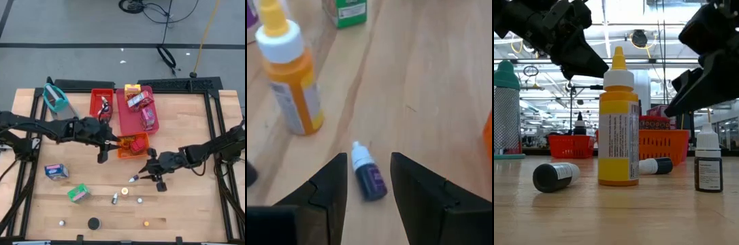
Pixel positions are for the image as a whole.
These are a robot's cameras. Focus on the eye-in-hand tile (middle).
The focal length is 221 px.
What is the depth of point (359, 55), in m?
0.26
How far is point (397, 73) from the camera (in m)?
0.24
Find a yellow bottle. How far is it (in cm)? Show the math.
Location: (290, 67)
Opposite edges: (266, 72), (312, 59)
Span in the image = sqrt((312 - 266)^2 + (72 - 59)^2) = 48 px
Real span ≈ 3.2 cm
Depth = focal length * real span / span in the image = 221 * 3.2 / 48 = 14.7 cm
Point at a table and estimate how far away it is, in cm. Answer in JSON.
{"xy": [454, 41], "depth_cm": 27.4}
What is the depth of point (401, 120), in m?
0.21
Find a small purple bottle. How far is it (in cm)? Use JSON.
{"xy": [368, 175], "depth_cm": 16.2}
